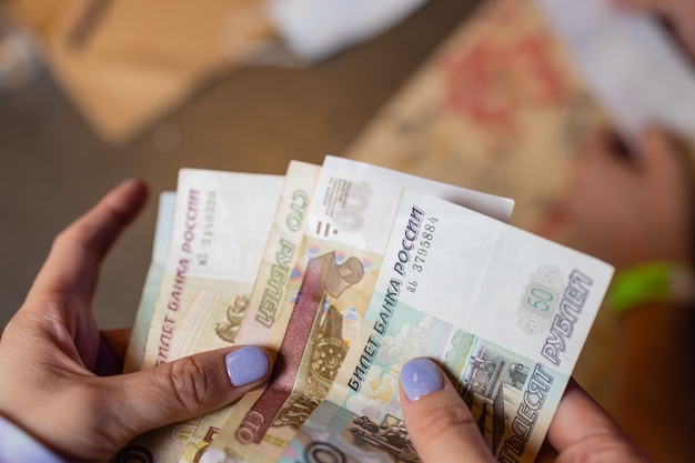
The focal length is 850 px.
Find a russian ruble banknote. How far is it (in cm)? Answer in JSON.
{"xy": [152, 280], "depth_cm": 27.5}
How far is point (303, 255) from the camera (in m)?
0.25
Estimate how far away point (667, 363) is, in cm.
34.3
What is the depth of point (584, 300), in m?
0.23
